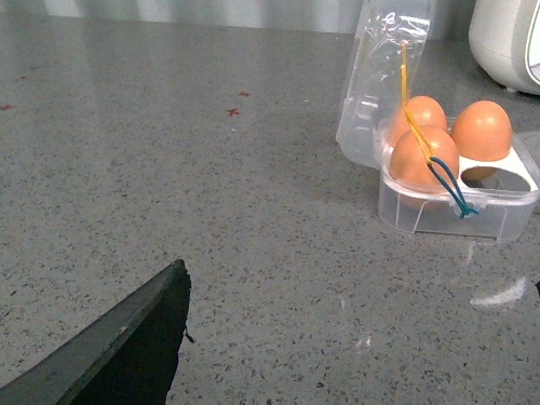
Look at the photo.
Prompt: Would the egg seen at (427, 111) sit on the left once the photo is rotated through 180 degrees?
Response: yes

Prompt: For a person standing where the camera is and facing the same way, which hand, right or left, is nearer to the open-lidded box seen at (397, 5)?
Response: right

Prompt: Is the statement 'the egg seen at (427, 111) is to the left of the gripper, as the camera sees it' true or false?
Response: false

